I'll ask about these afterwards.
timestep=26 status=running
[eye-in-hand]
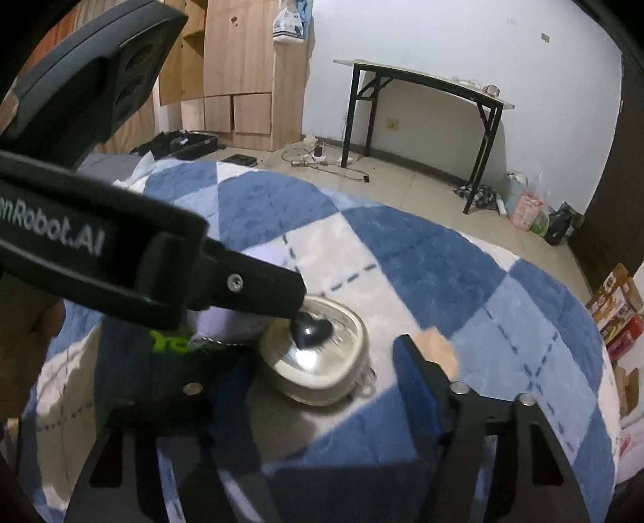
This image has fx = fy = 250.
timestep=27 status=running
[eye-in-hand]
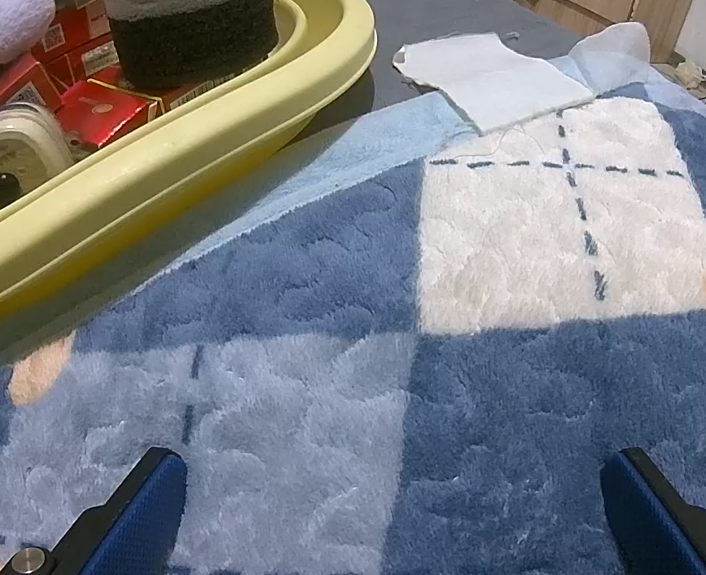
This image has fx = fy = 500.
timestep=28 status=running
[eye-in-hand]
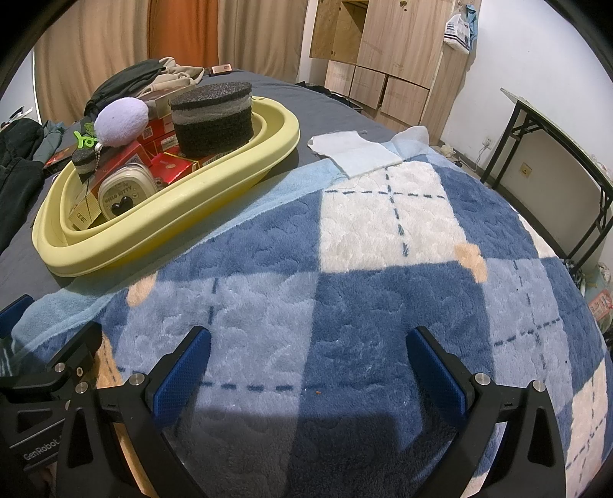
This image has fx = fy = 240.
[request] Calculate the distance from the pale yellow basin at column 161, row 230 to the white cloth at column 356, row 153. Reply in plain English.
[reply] approx 165 mm
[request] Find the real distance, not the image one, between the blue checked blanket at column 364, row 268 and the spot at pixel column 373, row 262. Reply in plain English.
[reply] 7 mm
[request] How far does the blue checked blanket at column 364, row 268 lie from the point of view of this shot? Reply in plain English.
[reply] The depth is 114 mm.
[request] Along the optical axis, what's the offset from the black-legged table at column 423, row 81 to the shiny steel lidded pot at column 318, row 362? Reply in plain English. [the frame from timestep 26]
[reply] Close to -797 mm.
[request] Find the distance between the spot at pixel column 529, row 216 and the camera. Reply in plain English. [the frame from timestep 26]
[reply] Roughly 1103 mm from the viewpoint.
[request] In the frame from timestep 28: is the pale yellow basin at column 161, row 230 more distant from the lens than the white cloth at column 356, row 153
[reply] No.
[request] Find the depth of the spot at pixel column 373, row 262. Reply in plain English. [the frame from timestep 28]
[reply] Its depth is about 117 mm.
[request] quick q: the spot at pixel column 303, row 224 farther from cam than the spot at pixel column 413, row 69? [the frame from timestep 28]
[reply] No.
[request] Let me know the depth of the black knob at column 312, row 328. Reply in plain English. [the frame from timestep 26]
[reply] Somewhere near 94 mm.
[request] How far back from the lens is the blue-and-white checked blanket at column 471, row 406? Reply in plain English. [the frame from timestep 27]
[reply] About 100 mm.
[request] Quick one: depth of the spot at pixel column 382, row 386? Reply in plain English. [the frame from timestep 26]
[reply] Depth: 100 mm.
